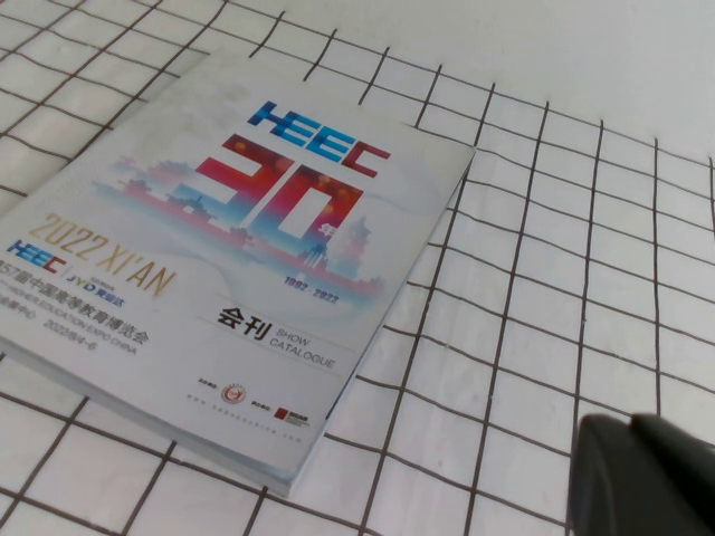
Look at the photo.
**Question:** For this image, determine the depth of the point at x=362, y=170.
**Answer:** 47.5 centimeters

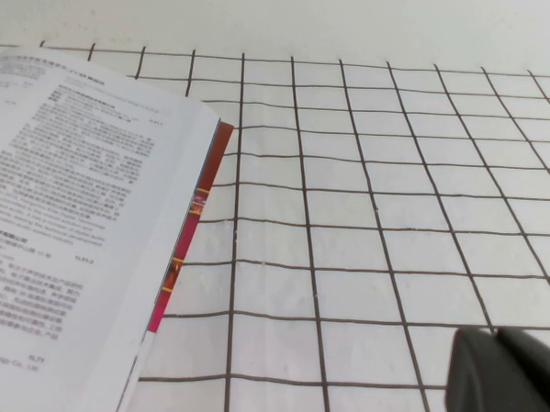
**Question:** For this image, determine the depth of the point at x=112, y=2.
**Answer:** 54.5 centimeters

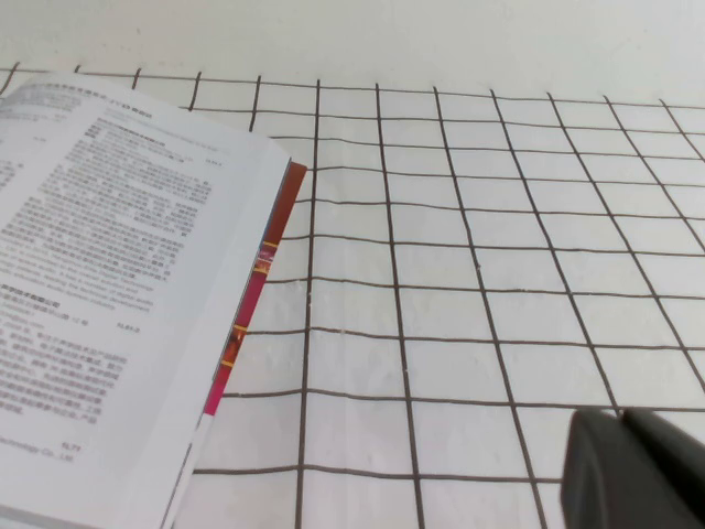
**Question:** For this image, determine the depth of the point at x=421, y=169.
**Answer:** 46.5 centimeters

